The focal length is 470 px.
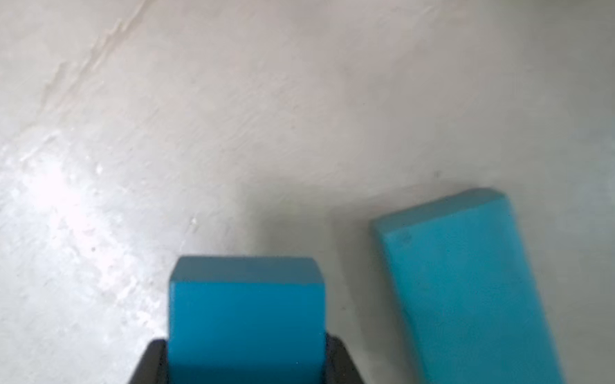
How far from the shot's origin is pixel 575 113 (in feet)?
0.411

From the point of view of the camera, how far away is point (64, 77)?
0.118m

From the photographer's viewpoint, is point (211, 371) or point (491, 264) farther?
point (491, 264)

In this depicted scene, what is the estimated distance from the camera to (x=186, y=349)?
9.0 cm

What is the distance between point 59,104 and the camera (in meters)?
0.119

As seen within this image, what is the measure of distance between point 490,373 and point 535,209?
0.039 meters

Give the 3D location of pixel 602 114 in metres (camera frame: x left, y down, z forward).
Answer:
(-0.073, -0.019, 0.126)

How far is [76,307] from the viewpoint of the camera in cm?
12.6

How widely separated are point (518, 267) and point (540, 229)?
0.018 m

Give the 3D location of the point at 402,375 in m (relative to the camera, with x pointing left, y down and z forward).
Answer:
(-0.023, 0.042, 0.133)

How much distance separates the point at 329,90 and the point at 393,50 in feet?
0.063

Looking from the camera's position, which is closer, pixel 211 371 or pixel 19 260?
pixel 211 371

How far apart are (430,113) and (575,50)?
0.127ft

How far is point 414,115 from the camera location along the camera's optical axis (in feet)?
0.406

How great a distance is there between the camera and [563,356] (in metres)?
0.134

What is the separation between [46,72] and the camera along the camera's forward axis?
118 mm

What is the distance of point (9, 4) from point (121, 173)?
0.179 ft

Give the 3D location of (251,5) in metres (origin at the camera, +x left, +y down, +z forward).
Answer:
(0.015, -0.047, 0.118)

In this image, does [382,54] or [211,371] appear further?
[382,54]

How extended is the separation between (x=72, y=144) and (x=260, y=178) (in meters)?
0.052

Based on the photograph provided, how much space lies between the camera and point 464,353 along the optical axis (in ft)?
0.388
